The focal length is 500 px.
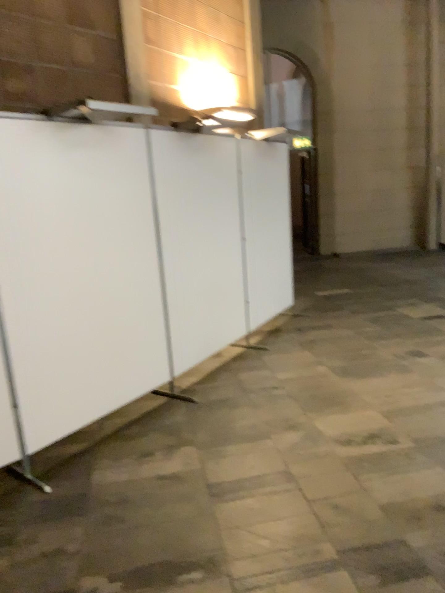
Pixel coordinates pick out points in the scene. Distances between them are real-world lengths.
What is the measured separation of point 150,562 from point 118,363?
144cm

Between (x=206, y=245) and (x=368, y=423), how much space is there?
6.13 ft

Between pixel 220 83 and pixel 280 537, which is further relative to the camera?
pixel 220 83

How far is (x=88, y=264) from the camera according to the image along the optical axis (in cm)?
303

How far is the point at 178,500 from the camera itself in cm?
248

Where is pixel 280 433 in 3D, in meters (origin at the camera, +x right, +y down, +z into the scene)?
(0.35, 0.86, 3.07)

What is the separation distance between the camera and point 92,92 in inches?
132

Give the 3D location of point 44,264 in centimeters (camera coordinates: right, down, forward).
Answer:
(-100, -17, 277)

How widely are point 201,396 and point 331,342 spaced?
1.51m

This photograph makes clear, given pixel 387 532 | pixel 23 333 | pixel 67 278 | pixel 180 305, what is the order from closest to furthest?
pixel 387 532 < pixel 23 333 < pixel 67 278 < pixel 180 305

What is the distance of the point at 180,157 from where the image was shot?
3.73 m

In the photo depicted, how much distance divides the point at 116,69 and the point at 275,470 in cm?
286

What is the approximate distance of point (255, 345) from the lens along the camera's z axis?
4754 millimetres

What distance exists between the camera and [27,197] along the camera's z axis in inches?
104

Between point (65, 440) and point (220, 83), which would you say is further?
point (220, 83)

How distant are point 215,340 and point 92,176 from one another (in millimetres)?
1862

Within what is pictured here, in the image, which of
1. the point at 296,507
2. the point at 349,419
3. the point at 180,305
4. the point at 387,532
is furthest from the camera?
the point at 180,305

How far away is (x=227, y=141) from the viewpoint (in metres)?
4.32

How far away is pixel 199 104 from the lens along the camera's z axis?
14.4ft

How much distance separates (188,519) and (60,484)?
32.0 inches

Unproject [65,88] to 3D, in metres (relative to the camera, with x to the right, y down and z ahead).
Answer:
(-1.00, -1.31, 3.15)

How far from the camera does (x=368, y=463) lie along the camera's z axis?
2672 millimetres

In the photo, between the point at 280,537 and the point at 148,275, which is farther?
the point at 148,275
